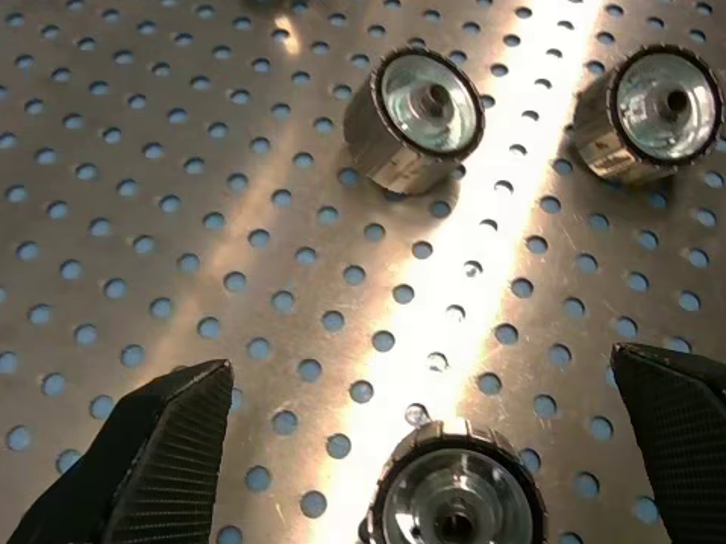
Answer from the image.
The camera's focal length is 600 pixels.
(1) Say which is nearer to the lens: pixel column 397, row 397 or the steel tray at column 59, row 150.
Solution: Pixel column 397, row 397
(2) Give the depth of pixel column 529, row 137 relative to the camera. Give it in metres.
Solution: Approx. 0.200 m
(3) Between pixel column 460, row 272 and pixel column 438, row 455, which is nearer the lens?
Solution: Pixel column 438, row 455
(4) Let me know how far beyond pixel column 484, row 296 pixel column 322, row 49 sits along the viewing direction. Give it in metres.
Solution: Approx. 0.042 m
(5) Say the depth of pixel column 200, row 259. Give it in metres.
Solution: Approx. 0.178 m
